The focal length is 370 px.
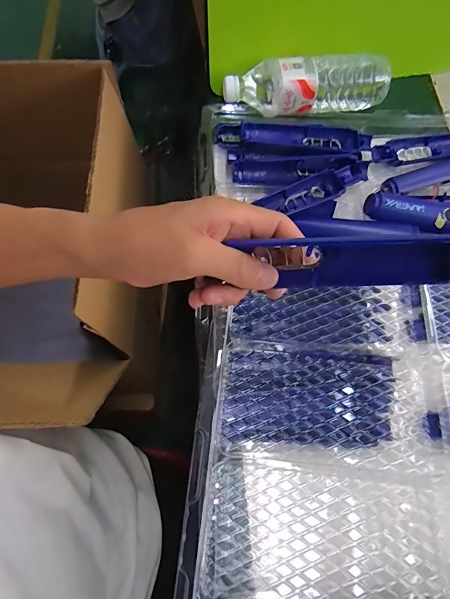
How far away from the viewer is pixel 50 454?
15.59 inches

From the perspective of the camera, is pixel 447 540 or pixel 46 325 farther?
pixel 46 325

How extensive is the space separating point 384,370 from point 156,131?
94.2cm

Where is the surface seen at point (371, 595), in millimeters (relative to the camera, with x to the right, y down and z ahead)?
(111, 225, 281)

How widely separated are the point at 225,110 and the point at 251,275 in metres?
0.345

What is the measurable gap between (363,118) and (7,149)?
573 millimetres

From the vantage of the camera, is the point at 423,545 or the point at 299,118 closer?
the point at 423,545

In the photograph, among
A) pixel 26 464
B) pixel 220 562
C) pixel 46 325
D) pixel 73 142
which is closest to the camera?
pixel 220 562

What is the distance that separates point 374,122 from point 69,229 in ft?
1.452

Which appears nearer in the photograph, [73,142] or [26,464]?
[26,464]

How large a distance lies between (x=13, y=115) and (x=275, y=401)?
57.8 centimetres

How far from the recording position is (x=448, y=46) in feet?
1.853

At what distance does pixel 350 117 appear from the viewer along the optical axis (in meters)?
0.515

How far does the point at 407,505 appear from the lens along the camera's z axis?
0.309 meters

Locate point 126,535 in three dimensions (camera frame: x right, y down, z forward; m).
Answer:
(-0.112, 0.266, 0.418)

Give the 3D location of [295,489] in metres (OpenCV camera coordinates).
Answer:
(0.060, 0.162, 0.316)

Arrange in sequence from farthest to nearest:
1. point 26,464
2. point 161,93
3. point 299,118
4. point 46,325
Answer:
point 161,93
point 46,325
point 299,118
point 26,464

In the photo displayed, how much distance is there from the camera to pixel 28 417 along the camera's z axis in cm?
35.0

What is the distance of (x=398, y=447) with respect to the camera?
0.327 m

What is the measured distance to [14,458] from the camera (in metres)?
0.362

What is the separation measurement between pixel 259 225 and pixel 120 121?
1.296 ft

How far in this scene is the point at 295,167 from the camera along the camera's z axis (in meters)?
0.465

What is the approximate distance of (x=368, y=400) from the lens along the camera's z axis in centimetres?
34.5
